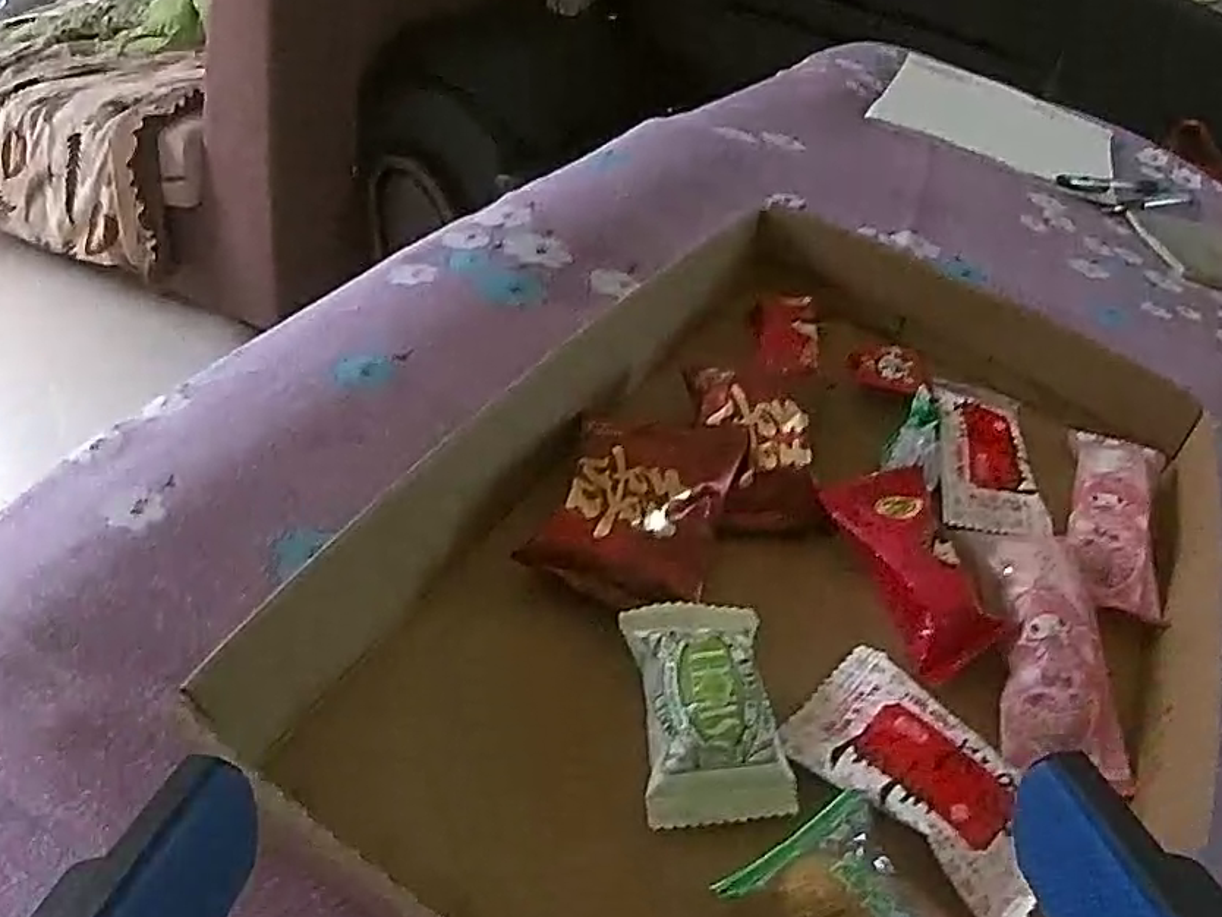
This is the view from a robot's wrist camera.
The pale green packet is approximately 30 mm in width.
From the viewpoint of this photo, the pale green packet is 202 mm away.
Comparing the shallow cardboard box and the red label, the more distant object is the shallow cardboard box.
